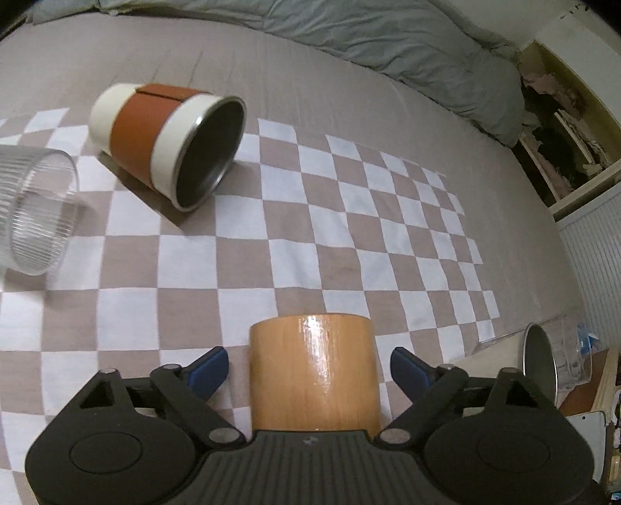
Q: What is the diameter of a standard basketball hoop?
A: 18 inches, about 46 cm
Q: Depth estimate for pixel (529, 173), please. Roughly is fine. Say it as you would aloud.
A: One thousand fifty-three millimetres
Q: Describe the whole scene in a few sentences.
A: A black two-fingered gripper is over a surface covered with a beige cloth that has a white and taupe checkered area. A tan wooden-looking cylinder is between its fingers, and a cream cup with a brown band and a clear ribbed cup lie on their sides nearby. Grey-green bedding is at the back, with another cup on its side and open shelving to the right.
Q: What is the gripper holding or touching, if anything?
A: A tan wooden-looking cylinder, between its fingers
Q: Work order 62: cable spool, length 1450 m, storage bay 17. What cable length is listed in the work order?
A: The listed cable length is 1450 m.
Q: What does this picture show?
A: It shows a black gripper at a tan wooden-looking cylinder on a checkered cloth, with several cups lying around it.
